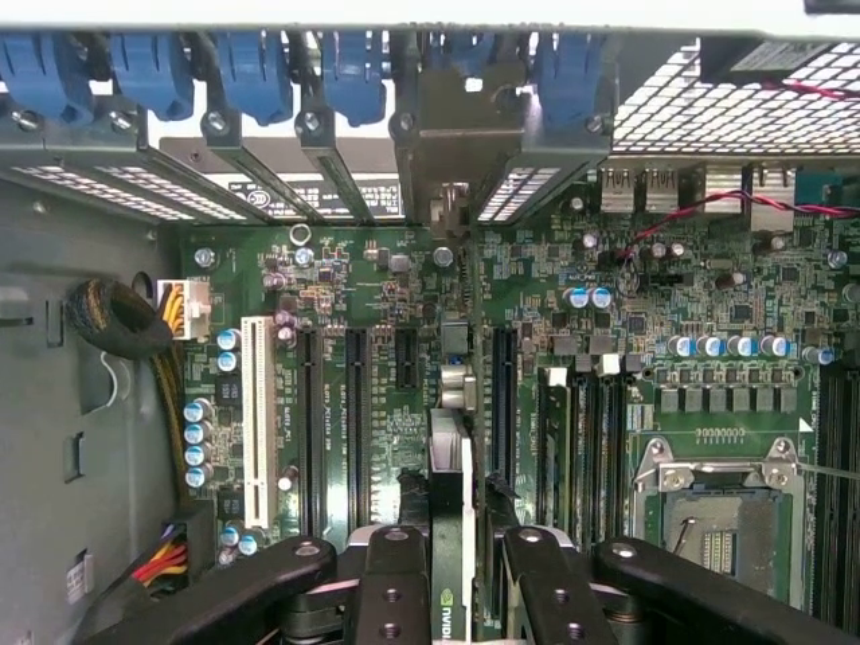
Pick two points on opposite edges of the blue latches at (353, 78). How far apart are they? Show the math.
Physical span ≈ 1.1 cm
Endpoints: (323, 81), (380, 76)
Span in pixels = √((380 − 323)² + (81 − 76)²) = 57 px
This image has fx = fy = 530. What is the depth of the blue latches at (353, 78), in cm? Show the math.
Depth = focal length × physical span ÷ span in pixels = 530 × 1.1 ÷ 57 = 10.2 cm
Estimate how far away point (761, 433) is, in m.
0.23
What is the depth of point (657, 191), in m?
0.21
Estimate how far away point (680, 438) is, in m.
0.23
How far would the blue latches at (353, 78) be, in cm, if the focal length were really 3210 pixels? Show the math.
Depth = focal length × physical span ÷ span in pixels = 3210 × 1.1 ÷ 57 = 61.9 cm
